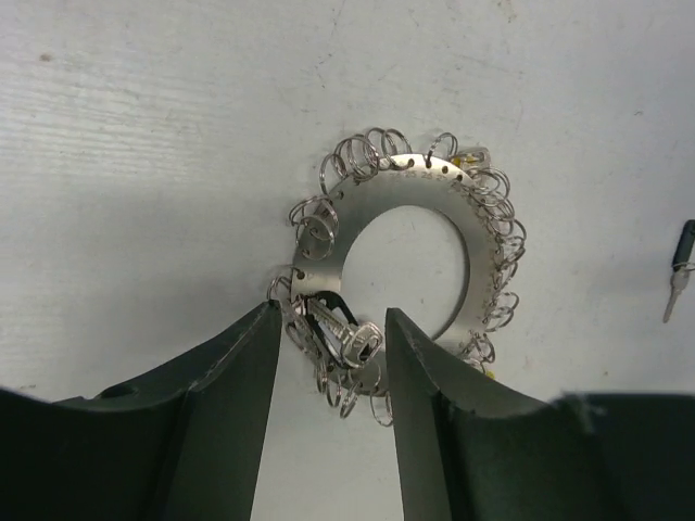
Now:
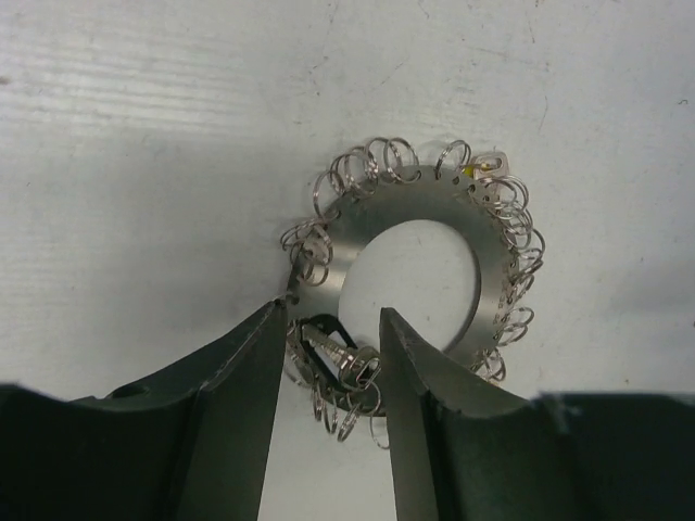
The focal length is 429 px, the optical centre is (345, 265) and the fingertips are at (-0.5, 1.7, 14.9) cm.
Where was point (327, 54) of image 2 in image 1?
[331, 52]
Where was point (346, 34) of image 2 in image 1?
[348, 36]
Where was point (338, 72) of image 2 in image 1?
[340, 68]
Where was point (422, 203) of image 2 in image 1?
[416, 189]
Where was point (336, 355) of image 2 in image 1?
[338, 330]
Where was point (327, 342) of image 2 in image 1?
[330, 317]
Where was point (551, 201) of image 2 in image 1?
[529, 196]
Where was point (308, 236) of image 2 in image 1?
[314, 213]
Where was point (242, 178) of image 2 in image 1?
[255, 158]
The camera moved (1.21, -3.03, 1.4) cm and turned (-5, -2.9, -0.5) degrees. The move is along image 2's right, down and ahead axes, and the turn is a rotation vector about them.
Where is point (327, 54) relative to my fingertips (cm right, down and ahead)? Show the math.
In image 1: (331, 52)
Lens distortion: small
Without the rotation = (331, 52) rotated by (5, 2.9, 0.5) degrees = (355, 3)
Shift in y = 3 - 54 = -51 px
Pixels from centre = 3 - 265 = -262 px
Depth = (focal length * move down - pixels from centre * move ahead) / shift = (429 * (-3.03) - (-262) * 1.4) / (-51) = (-1299.87 - (-366.8)) / (-51) = -933.07 / (-51) = 18.3 cm
Right of the camera = (x - centre x) * depth / focal length = (327 - 345) * 18.3 / 429 = -0.8 cm
Down from the camera = (y - centre y) * depth / focal length = (54 - 265) * 18.3 / 429 = -9.0 cm
From the fingertips = (right, down, depth) - fingertips = (-0.8, -9.0, 18.3) - (-0.5, 1.7, 14.9) = (-0.3, -10.7, 3.4) cm
Would the fingertips close on that exact spot? no
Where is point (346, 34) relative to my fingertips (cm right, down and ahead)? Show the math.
In image 1: (348, 36)
Lens distortion: small
Without the rotation = (348, 36) rotated by (5, 2.9, 0.5) degrees = (373, -15)
Shift in y = -15 - 34 = -49 px
Pixels from centre = -15 - 265 = -280 px
Depth = (focal length * move down - pixels from centre * move ahead) / shift = (429 * (-3.03) - (-280) * 1.4) / (-49) = (-1299.87 - (-392)) / (-49) = -907.87 / (-49) = 18.5 cm
Right of the camera = (x - centre x) * depth / focal length = (346 - 345) * 18.5 / 429 = 0.0 cm
Down from the camera = (y - centre y) * depth / focal length = (34 - 265) * 18.5 / 429 = -10.0 cm
From the fingertips = (right, down, depth) - fingertips = (0.0, -10.0, 18.5) - (-0.5, 1.7, 14.9) = (0.5, -11.7, 3.6) cm
Would the fingertips close on that exact spot? no
